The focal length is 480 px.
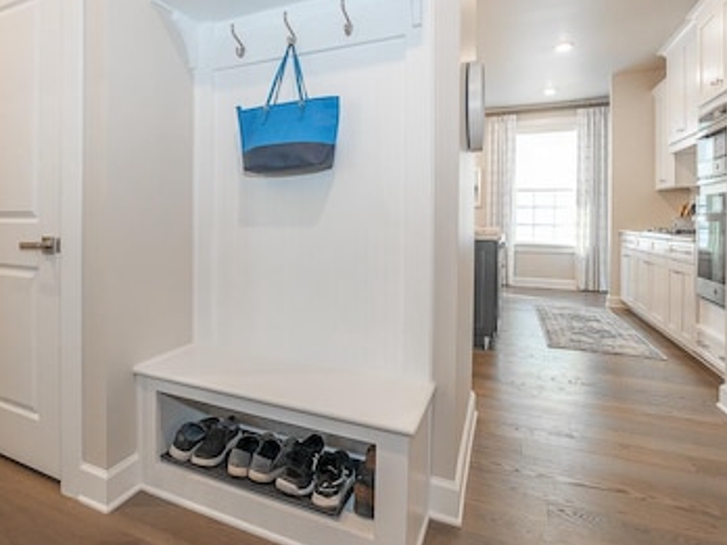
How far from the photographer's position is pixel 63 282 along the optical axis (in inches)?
60.7

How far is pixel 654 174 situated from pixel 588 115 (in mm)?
1665

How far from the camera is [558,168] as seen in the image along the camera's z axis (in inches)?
297

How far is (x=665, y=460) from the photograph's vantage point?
248 centimetres

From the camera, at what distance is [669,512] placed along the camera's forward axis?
6.75ft

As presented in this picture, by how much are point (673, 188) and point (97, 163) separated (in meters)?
5.90

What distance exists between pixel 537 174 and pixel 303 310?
649 centimetres

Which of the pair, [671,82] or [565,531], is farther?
[671,82]

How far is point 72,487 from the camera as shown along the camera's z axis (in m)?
1.60

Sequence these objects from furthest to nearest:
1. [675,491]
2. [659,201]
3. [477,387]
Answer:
1. [659,201]
2. [477,387]
3. [675,491]

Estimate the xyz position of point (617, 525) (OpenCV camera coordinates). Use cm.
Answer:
(78, 81, 193)

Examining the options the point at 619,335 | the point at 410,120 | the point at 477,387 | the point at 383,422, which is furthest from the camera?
the point at 619,335

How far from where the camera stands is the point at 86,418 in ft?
5.13

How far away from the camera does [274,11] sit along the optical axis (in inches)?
68.6

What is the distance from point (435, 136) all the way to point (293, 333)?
2.95 ft

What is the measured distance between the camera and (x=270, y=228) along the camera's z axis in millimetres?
1868

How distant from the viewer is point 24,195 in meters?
1.61

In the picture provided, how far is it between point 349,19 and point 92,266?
4.20ft

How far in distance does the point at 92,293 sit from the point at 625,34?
17.5ft

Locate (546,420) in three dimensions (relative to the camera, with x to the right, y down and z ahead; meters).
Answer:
(0.83, 0.71, 2.76)

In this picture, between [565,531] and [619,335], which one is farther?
[619,335]

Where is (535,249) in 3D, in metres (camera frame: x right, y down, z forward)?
(2.30, -0.42, 7.73)

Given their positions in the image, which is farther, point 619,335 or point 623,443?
point 619,335
